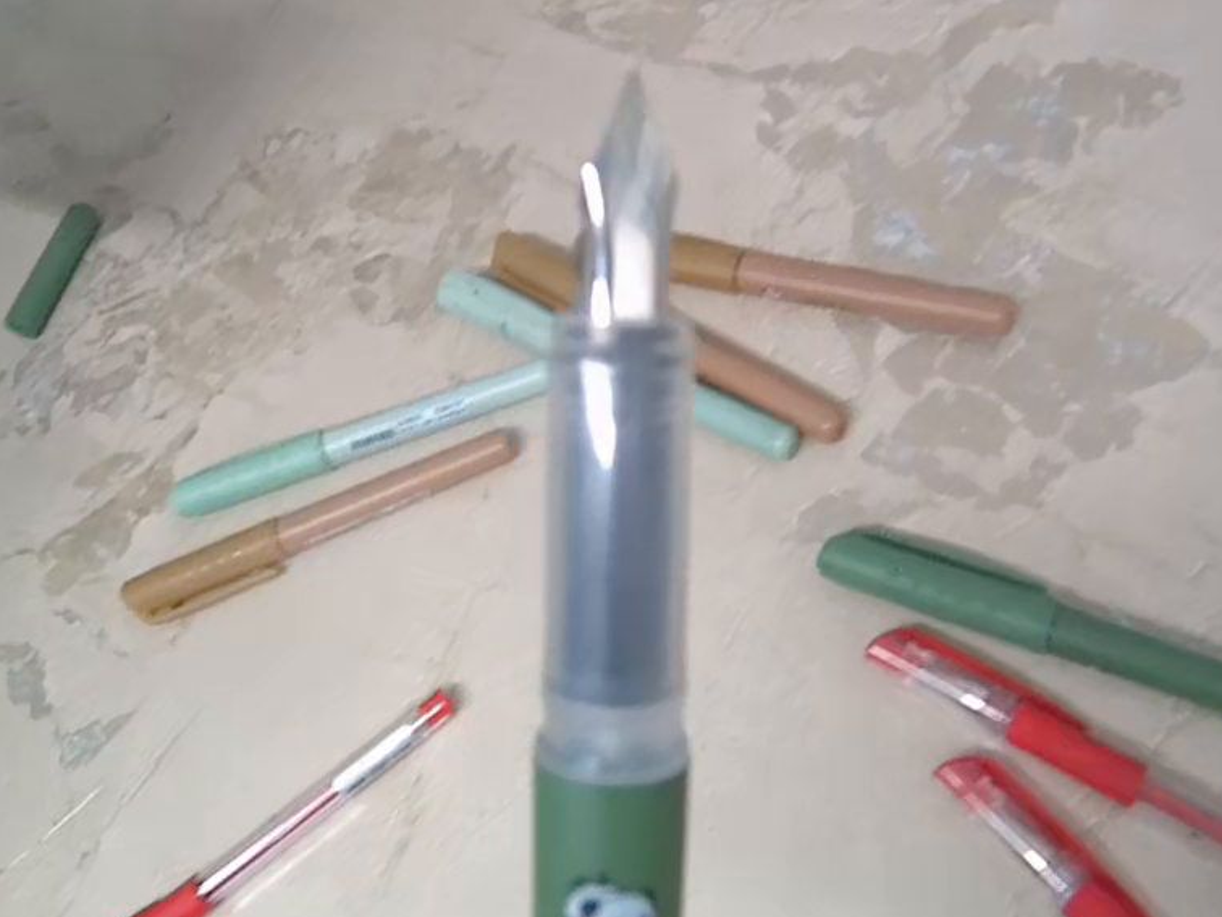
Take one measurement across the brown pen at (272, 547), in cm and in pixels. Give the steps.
True size ≈ 13.6 cm
Edge pixels: (130, 606), (519, 447)
Apparent size = sqrt((519 - 130)^2 + (606 - 447)^2) = 420 px
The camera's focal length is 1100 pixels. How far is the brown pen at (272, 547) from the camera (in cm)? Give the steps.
Depth = focal length * true size / apparent size = 1100 * 13.6 / 420 = 35.6 cm
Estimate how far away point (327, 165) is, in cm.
43.7
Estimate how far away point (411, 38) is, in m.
0.455
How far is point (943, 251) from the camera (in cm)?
32.7
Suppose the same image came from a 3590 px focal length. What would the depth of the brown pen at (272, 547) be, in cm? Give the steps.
Depth = focal length * true size / apparent size = 3590 * 13.6 / 420 = 116.2 cm
